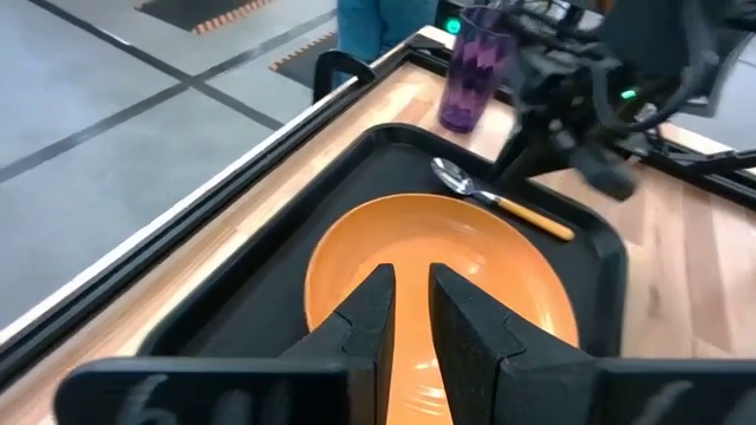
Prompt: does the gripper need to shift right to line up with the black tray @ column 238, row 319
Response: No

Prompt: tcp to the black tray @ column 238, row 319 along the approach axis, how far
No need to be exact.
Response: Approximately 18cm

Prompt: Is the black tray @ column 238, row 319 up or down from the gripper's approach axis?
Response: Down

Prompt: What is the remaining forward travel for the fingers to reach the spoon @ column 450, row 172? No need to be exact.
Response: Approximately 38cm

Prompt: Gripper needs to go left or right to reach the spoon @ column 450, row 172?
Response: Right

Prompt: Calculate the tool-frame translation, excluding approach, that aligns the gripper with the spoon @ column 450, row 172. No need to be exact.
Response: Right 8cm; down 6cm

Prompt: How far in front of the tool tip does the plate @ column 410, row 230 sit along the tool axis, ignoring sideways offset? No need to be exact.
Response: Approximately 30cm

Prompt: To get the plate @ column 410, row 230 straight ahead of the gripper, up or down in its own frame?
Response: Down

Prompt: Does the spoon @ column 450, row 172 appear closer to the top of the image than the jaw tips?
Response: Yes

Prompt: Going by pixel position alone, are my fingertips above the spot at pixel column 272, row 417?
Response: Yes

